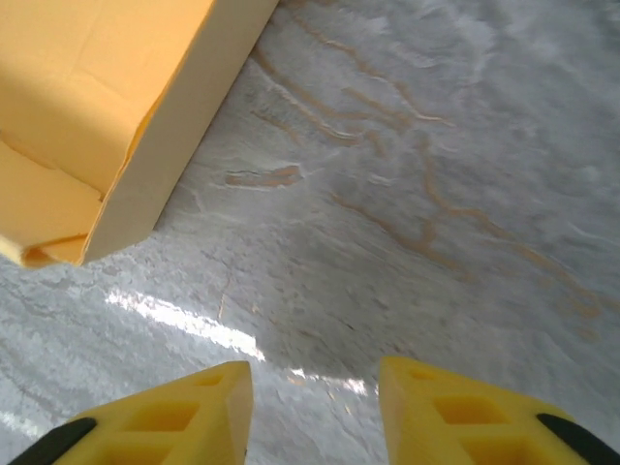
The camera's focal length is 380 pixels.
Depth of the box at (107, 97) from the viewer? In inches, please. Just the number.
4.8
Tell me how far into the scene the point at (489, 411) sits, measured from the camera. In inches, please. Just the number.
2.7
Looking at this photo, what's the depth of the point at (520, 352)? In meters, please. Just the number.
0.112
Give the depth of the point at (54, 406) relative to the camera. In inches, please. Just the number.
5.4
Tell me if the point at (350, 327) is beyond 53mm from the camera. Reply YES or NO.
YES
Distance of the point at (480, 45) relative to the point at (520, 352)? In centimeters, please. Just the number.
9.1
